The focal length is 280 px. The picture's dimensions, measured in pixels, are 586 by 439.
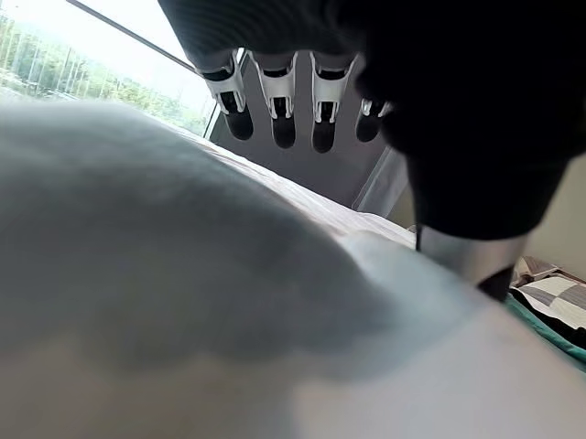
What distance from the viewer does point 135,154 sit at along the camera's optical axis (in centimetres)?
8.5

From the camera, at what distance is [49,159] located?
0.235ft

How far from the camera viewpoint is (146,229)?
0.067 metres

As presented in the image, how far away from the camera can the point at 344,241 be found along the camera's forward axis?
0.297 ft

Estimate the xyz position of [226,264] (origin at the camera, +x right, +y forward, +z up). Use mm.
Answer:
(-18, 66, -9)

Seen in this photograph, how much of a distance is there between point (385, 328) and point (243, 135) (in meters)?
0.153

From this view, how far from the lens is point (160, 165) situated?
8.5 cm

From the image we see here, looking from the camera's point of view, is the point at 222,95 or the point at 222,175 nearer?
the point at 222,175

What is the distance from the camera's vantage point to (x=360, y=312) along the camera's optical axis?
6.4 cm

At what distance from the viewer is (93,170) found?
7.3 centimetres

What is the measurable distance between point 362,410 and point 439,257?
1.70 inches

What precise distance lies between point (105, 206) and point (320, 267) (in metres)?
0.055

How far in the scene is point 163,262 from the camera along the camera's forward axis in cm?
6.1

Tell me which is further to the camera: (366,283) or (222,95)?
(222,95)

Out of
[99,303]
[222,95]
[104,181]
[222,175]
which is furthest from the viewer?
[222,95]

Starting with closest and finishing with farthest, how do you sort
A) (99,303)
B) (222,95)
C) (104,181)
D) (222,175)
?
(99,303) → (104,181) → (222,175) → (222,95)

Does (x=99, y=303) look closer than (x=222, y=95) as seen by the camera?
Yes

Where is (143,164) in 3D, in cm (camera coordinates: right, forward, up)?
(-4.7, 8.3, 1.9)

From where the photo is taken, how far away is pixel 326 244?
80 mm

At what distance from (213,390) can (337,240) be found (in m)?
0.056

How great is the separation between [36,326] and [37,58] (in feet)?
7.241

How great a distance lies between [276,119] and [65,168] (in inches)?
4.38

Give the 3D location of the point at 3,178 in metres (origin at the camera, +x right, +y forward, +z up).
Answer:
(-0.068, 0.062, 0.011)
